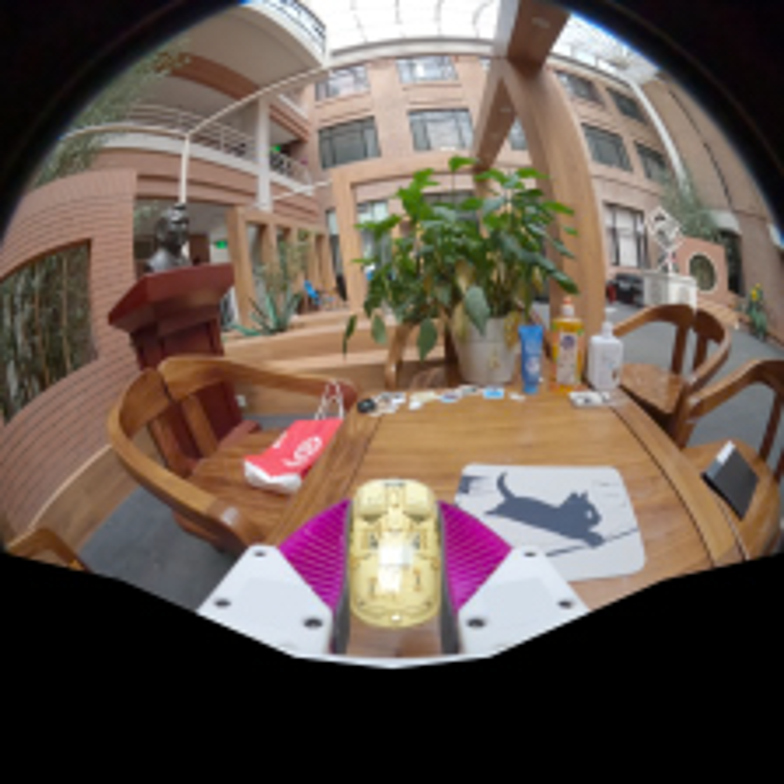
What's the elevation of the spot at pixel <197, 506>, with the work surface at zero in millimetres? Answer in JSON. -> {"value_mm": 0}
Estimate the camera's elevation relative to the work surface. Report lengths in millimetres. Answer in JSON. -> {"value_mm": 290}
